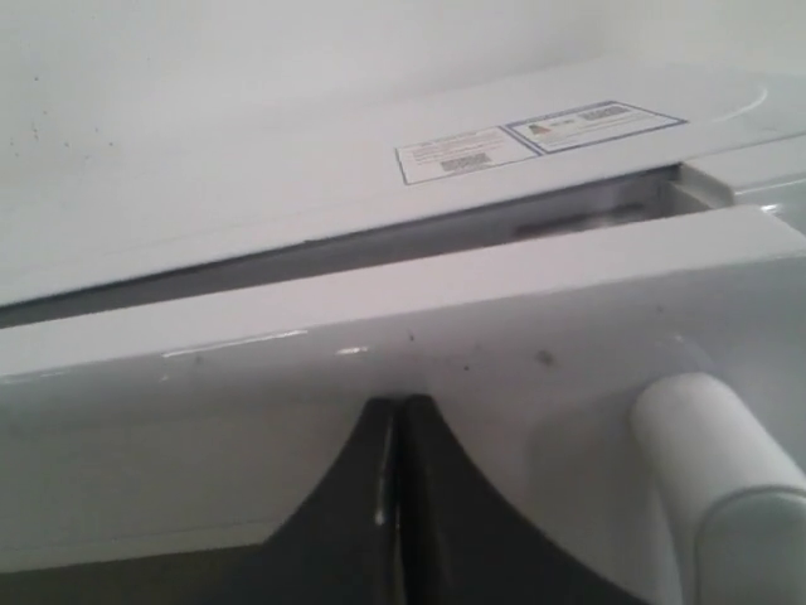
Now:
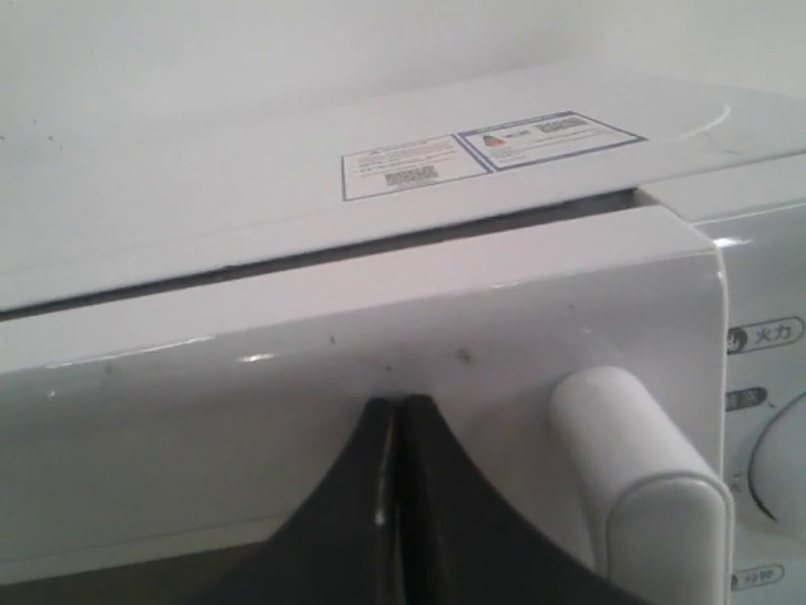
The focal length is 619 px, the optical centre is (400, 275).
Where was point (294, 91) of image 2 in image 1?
[340, 95]
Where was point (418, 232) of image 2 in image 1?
[483, 205]
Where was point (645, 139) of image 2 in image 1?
[686, 121]
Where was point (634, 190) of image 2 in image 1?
[679, 165]
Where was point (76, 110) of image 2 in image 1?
[138, 117]
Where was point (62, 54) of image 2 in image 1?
[126, 65]
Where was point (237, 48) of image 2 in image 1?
[287, 56]
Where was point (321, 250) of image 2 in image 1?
[396, 222]
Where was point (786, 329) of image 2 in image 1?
out of view
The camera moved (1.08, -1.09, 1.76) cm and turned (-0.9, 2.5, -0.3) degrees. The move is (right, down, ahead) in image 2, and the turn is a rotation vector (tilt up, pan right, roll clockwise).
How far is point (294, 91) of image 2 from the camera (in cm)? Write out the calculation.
Match in image 1: (340, 95)
Lens distortion: small
Without the rotation = (340, 95) rotated by (0.9, -2.5, 0.3) degrees = (313, 83)
Disparity in x = 313 - 294 = 19 px
Pixels from centre = 313 - 400 = -87 px
Depth = (focal length × move right - pixels from centre × move ahead) / disparity = (619 × 1.08 - (-87) × 1.76) / 19 = (668.52 - (-153.12)) / 19 = 821.64 / 19 = 43.2 cm
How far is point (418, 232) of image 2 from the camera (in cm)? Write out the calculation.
Match in image 1: (483, 205)
Lens distortion: small
Without the rotation = (483, 205) rotated by (0.9, -2.5, 0.3) degrees = (456, 196)
Disparity in x = 456 - 418 = 38 px
Pixels from centre = 456 - 400 = 56 px
Depth = (focal length × move right - pixels from centre × move ahead) / disparity = (619 × 1.08 - 56 × 1.76) / 38 = (668.52 - 98.56) / 38 = 569.96 / 38 = 15.0 cm
